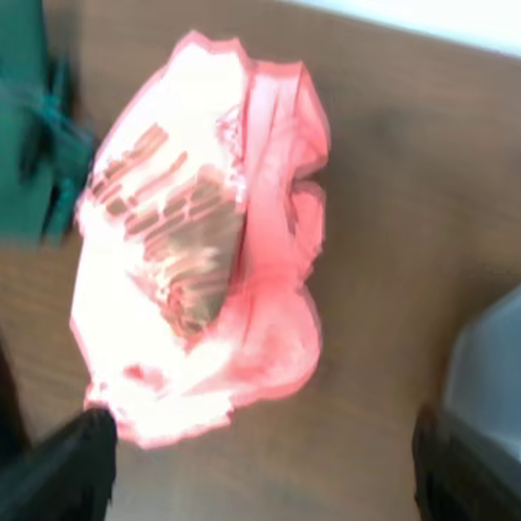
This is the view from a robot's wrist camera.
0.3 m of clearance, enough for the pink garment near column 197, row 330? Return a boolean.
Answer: True
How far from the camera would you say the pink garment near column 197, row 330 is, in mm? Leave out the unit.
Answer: 230
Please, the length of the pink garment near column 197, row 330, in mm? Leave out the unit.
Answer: 237
